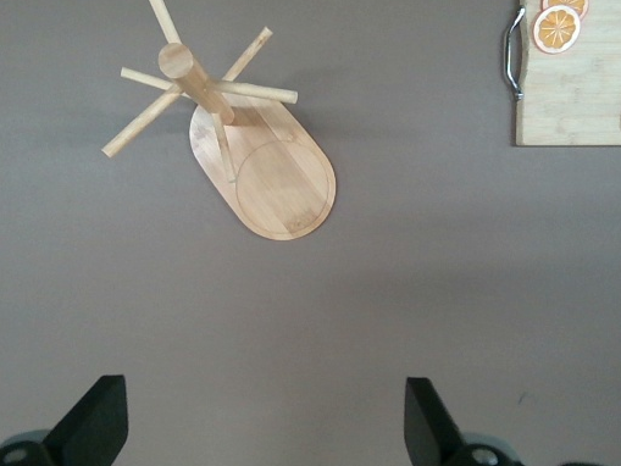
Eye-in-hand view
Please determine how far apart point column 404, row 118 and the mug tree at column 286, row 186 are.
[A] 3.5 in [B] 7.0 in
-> [B]
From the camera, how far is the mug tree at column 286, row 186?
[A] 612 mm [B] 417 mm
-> [A]
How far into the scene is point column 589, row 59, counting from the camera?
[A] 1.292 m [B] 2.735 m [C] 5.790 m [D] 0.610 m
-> [D]
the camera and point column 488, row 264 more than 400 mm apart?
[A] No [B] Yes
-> [B]
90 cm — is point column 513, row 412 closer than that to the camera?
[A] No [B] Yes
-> [B]
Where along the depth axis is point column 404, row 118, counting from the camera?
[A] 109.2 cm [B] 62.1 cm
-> [B]
